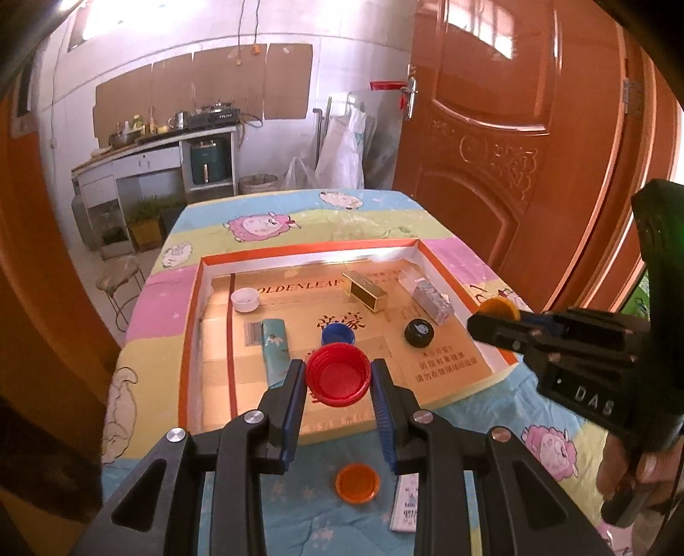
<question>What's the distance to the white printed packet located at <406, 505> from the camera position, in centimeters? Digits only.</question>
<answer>13.6</answer>
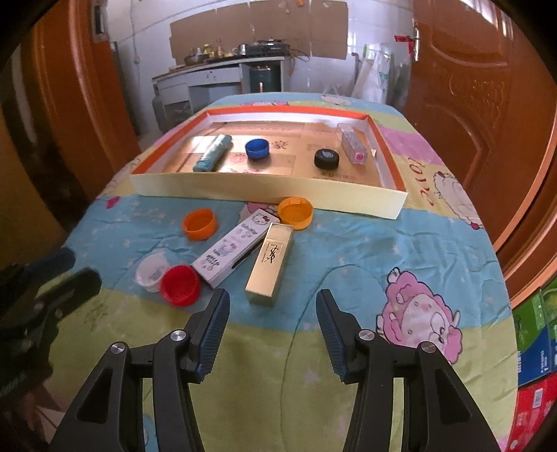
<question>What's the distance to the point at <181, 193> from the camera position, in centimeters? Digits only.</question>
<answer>21.3</answer>
